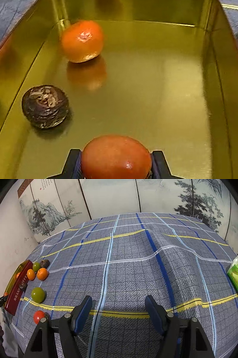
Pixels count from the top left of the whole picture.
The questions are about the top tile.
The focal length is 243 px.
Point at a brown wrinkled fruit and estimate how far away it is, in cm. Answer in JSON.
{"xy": [46, 107], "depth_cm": 16.6}
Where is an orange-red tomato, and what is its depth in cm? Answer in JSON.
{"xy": [116, 172], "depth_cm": 9.7}
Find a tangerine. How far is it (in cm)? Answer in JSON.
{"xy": [83, 41], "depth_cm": 19.7}
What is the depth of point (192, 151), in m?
0.161
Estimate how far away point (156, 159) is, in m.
0.104
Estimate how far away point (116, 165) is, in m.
0.097
